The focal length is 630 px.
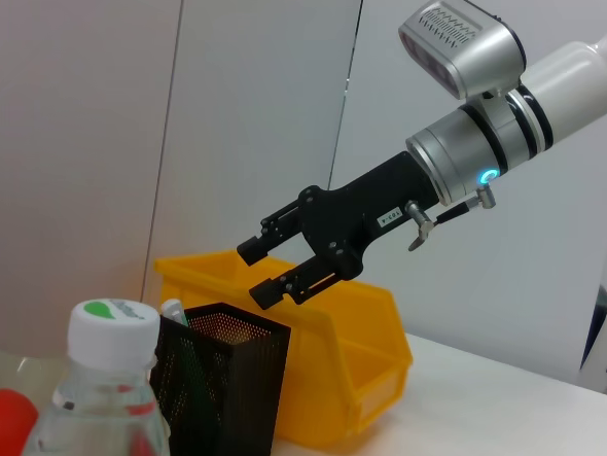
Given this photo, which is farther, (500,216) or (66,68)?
(500,216)

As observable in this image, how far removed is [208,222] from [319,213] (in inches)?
11.13

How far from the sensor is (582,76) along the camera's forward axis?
415 millimetres

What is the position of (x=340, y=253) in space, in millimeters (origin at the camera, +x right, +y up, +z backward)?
(25, -18, -433)

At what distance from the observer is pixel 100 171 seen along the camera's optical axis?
21.15 inches

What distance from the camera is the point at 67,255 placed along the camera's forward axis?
1.723 ft

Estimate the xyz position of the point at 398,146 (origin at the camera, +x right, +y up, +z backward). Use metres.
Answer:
(0.140, 0.120, -0.922)

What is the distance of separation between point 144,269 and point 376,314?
0.231 m

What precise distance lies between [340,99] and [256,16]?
26.5 centimetres

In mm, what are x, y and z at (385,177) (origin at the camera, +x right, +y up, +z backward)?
(56, 35, -432)

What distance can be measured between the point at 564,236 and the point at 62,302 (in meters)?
0.640

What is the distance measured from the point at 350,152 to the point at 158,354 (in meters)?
0.568

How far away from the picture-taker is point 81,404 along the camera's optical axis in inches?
8.79

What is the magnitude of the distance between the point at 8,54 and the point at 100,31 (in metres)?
0.086

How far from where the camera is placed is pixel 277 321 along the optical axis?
519 millimetres

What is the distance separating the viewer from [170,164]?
615mm

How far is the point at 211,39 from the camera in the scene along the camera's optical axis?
2.067 feet

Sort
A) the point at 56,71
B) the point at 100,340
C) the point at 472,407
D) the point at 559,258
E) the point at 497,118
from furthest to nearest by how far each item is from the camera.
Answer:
the point at 559,258, the point at 472,407, the point at 56,71, the point at 497,118, the point at 100,340

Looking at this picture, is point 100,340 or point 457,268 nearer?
point 100,340

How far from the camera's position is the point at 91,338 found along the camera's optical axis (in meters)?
0.222

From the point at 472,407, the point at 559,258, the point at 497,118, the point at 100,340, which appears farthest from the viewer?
the point at 559,258

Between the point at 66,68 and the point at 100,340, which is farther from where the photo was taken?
the point at 66,68

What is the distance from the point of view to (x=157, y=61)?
569 millimetres
